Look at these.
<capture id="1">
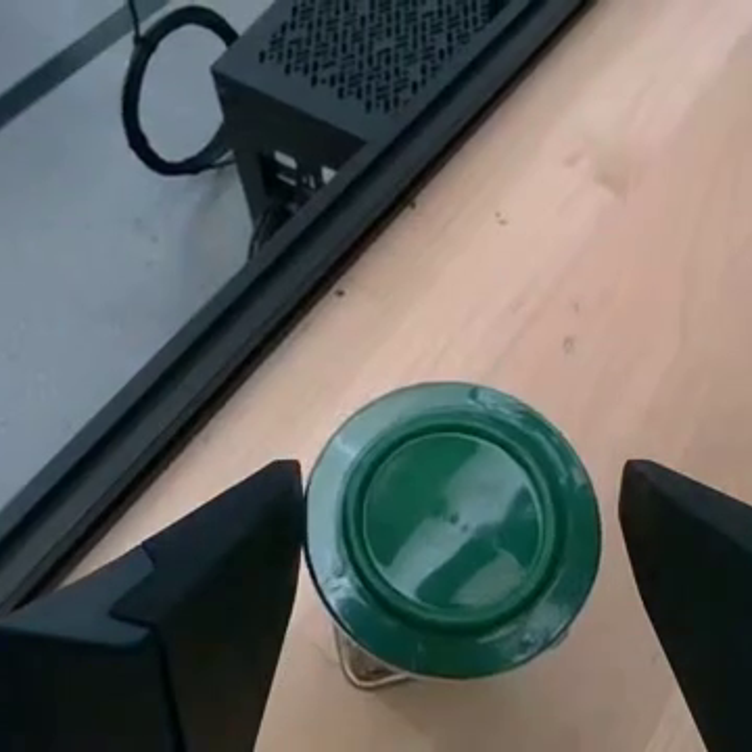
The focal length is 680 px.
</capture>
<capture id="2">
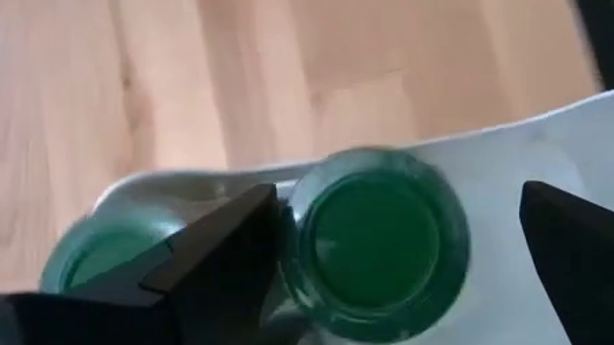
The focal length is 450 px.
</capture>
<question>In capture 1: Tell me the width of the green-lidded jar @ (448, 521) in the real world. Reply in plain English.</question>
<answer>The green-lidded jar @ (448, 521) has a width of 0.042 metres.</answer>
